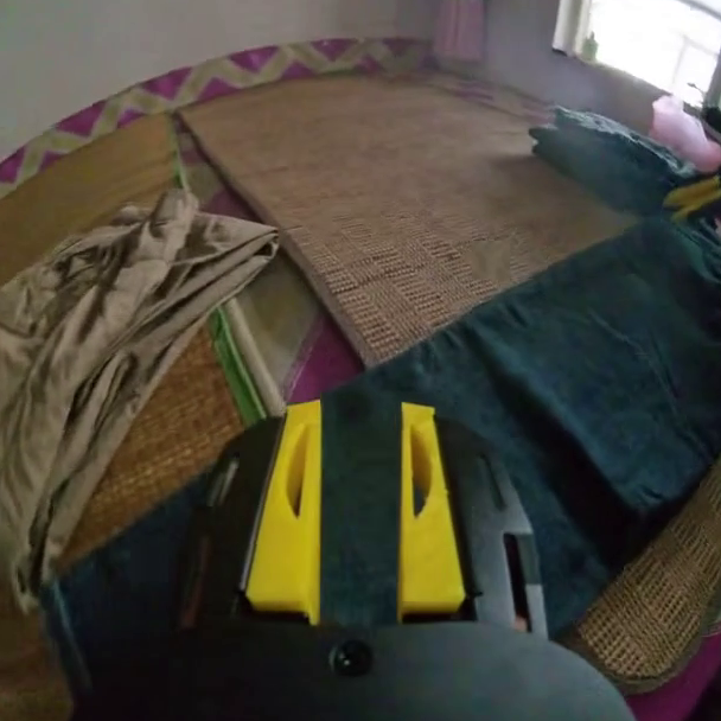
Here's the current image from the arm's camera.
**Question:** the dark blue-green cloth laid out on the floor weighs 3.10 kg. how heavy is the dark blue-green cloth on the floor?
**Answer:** 3.10 kg

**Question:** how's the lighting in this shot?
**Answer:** pretty dim, with a bright blown-out window

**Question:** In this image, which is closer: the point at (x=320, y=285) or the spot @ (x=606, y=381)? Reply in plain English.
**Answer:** The closer one is the spot @ (x=606, y=381).

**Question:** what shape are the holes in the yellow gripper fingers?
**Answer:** they're pointed ovals, kind of like a leaf or half a leaf.

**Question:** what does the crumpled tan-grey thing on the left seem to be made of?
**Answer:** it looks like soft, wrinkled fabric.

